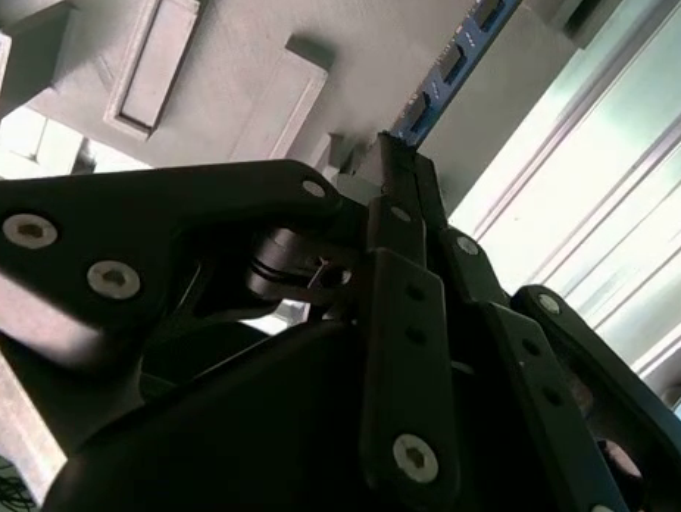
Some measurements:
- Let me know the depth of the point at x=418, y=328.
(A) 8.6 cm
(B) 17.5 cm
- (A)
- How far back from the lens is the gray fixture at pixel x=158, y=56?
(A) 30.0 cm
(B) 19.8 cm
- (B)
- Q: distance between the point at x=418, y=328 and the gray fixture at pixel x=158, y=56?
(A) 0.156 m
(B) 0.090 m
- (A)
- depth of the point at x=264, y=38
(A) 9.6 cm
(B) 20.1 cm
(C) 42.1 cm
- (B)
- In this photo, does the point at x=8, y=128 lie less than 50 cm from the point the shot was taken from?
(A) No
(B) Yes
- (B)
